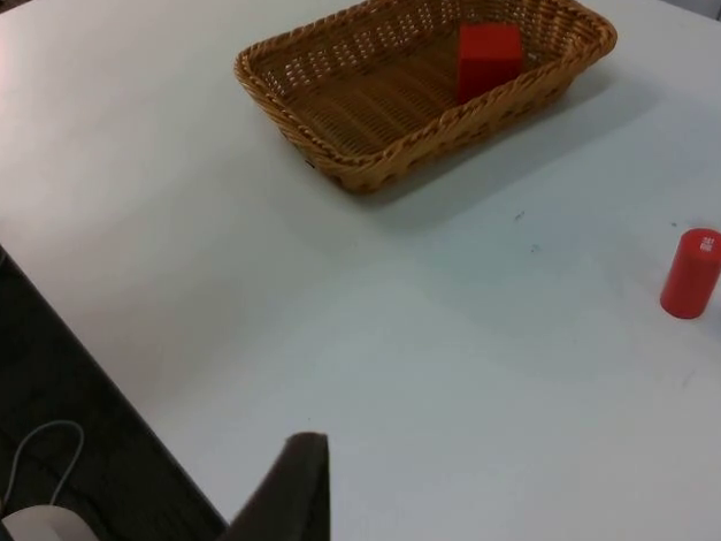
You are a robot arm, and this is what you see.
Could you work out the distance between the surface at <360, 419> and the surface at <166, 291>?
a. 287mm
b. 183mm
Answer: b
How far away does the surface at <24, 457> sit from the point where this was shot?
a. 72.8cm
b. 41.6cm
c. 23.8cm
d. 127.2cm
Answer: d
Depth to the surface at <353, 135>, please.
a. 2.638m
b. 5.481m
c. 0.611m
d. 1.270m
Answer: c
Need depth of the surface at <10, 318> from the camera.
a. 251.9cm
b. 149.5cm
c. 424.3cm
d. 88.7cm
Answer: b
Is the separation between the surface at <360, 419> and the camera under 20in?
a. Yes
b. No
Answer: a
